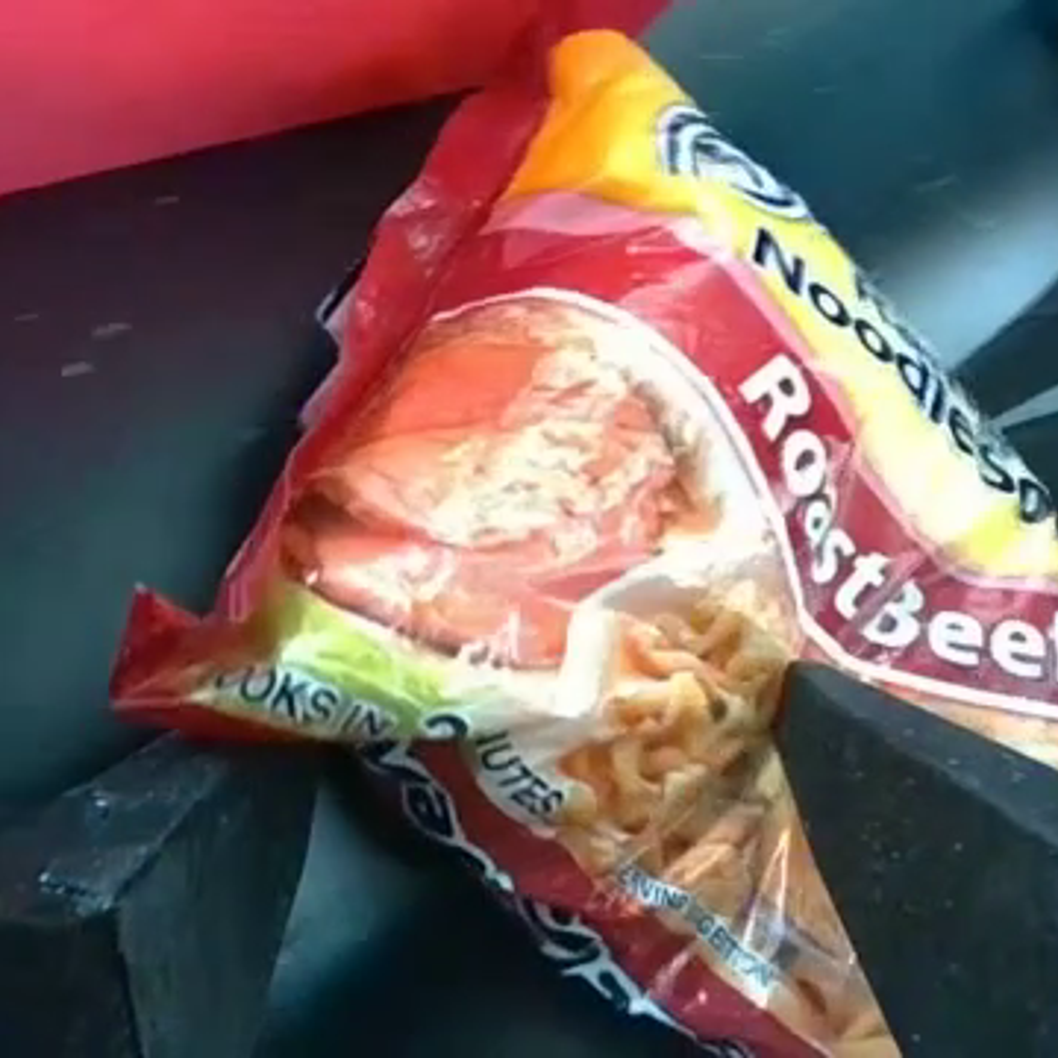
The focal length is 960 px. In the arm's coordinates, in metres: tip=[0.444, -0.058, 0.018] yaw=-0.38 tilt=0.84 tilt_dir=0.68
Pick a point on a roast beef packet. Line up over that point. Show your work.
Roast beef packet: at (697, 648)
Spot straight below the gripper: (557, 704)
Gap right in the image ≈ 0.006 m
Gap up in the image ≈ 0.004 m
Image right, in the arm's axes = (cos(yaw), sin(yaw)) = (cos(-0.38), sin(-0.38)) = (0.929, -0.371)
Image up, in the arm's axes = (-sin(yaw), cos(yaw)) = (0.371, 0.929)
Move = gap right × image right + gap up × image up = 0.006 × (0.929, -0.371) + 0.004 × (0.371, 0.929) = (0.007, 0.001) m
Target = tip + move = (0.444, -0.058) + (0.007, 0.001) = (0.451, -0.057) m
Length of the move = √(0.007² + 0.001²) = 0.007 m
Lined up to begin with (within 0.02 m)? 0.007 < 0.02, so yes
